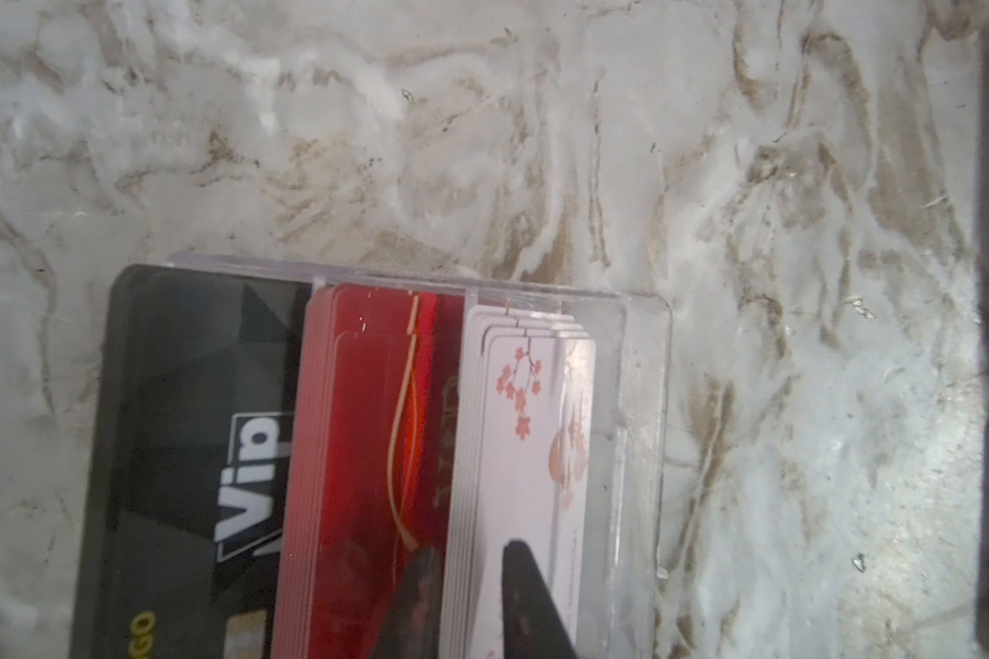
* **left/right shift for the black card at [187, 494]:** left by 5.8 cm
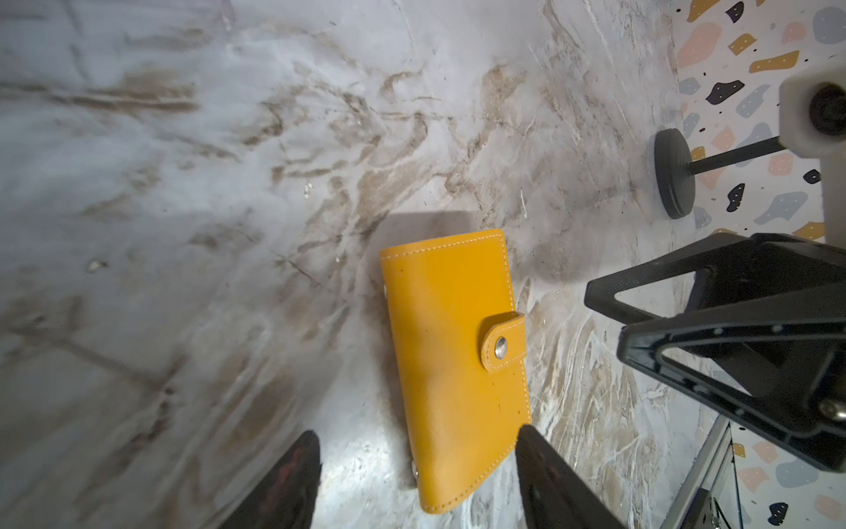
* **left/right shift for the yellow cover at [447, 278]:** right by 1.4 cm
